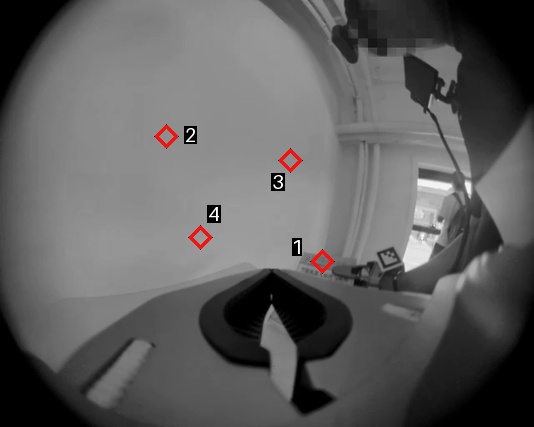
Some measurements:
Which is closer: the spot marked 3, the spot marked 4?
The spot marked 4.
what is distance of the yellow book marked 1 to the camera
About 15.0 in.
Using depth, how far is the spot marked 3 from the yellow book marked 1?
About 22.7 in.
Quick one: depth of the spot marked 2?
About 10.7 in.
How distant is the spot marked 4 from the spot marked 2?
About 13.6 in.
